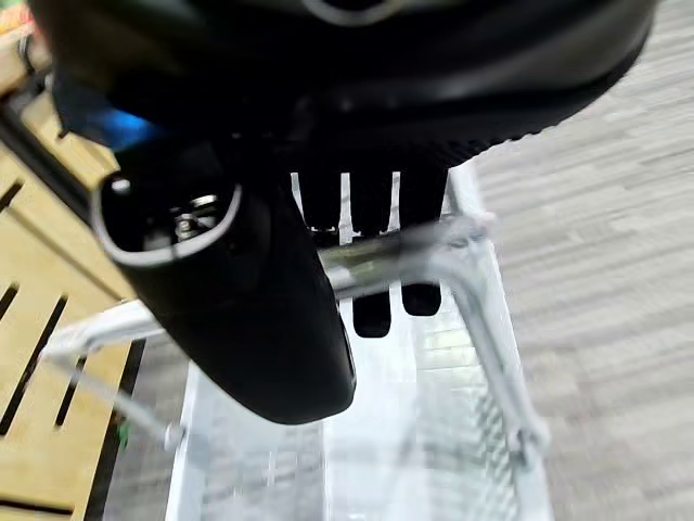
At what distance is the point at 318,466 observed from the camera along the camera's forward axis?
32.8 centimetres

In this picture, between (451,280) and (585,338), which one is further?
(585,338)

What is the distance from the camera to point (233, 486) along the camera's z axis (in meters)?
0.255

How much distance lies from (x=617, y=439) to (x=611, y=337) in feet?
0.630

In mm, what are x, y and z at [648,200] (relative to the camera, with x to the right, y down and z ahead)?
(757, -175, 814)

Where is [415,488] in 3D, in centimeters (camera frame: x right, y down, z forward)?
(6.4, 19.8, 29.8)

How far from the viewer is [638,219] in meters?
0.786

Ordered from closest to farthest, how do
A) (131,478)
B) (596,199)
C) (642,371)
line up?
(642,371) < (131,478) < (596,199)

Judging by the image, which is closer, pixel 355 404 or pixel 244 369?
pixel 244 369

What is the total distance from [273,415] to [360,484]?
28.7 cm

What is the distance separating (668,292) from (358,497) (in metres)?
0.744

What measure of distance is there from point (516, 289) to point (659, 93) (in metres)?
0.952

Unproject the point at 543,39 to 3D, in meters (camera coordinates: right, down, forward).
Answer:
(0.027, -0.032, 0.045)

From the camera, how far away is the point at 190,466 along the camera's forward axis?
0.767 feet

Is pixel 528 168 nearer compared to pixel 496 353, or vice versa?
pixel 496 353

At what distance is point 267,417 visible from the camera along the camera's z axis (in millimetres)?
86

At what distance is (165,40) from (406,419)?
35.3 cm

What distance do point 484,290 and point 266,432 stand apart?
26.7cm

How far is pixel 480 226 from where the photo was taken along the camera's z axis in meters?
0.095

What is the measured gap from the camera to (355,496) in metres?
0.311

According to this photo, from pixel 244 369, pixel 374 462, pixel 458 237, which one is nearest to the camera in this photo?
pixel 244 369

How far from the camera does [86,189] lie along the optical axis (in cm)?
78.9

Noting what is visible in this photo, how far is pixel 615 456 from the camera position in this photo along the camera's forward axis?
0.511 m
